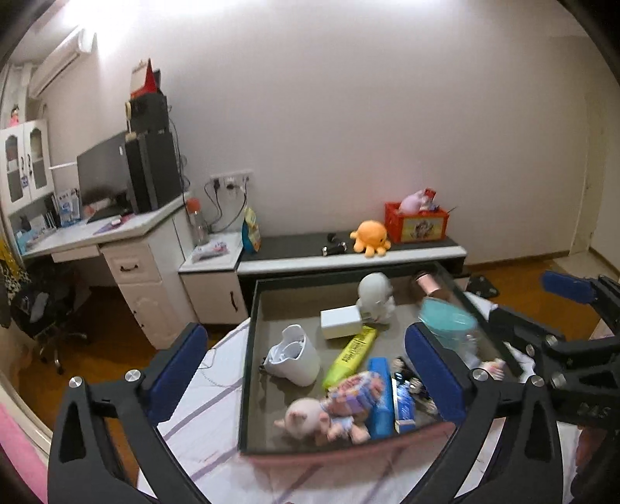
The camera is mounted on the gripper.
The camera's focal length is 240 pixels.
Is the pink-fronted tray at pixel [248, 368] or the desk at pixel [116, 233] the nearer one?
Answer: The pink-fronted tray
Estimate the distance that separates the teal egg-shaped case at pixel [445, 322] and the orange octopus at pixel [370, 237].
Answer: 90.6 centimetres
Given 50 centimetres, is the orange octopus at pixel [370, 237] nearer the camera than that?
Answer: No
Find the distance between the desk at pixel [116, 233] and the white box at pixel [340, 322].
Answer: 96.5 centimetres
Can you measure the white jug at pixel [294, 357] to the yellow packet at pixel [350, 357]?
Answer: 6.6 centimetres
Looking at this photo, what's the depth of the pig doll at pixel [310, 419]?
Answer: 16.0 centimetres
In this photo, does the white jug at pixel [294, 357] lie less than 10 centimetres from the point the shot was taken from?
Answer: No
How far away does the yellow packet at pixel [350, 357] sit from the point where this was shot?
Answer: 25.2 centimetres
